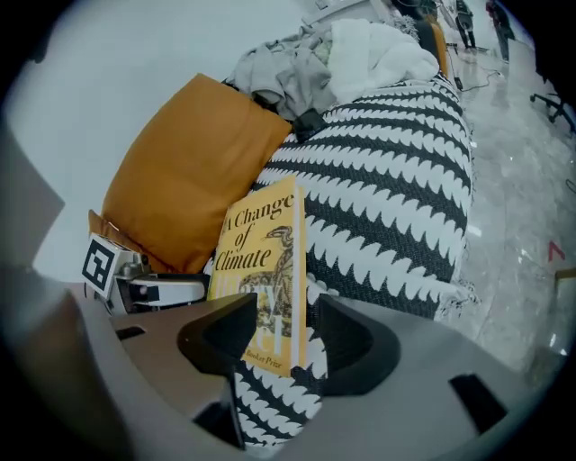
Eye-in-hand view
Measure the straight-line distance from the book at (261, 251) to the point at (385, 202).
approx. 15.8 centimeters
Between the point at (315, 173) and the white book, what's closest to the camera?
I'd need a view that shows the white book, and this one doesn't.
